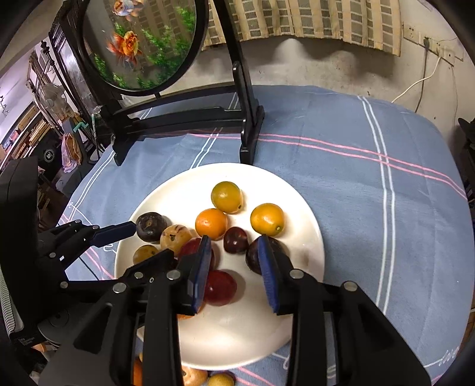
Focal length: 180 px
> Horizontally in the photo, is the path from the white plate at x=234, y=334 to the black stand at x=127, y=130 to the right or to the left?
Left.
> Which way does the black stand at x=127, y=130 need to move relative to the camera to reach the tan round fruit at x=226, y=194, farther or closer?
Closer.
> Horizontally in the image, is the tan round fruit at x=226, y=194 on the left or the right of the black stand at x=127, y=130?
Right.
> Is the white plate at x=234, y=334 a place that the black stand at x=127, y=130 reaches by moving closer to the camera or farther from the camera?
Closer.
> Direction in the image for moving the tan round fruit at x=226, y=194 to the black stand at x=127, y=130? Answer up or down.
Up.
> To get to the black stand at x=127, y=130, what vertical direction in the photo does the white plate at x=234, y=334 need to move in?
Up.
> Is the tan round fruit at x=226, y=194 over 50 millimetres across?
No.
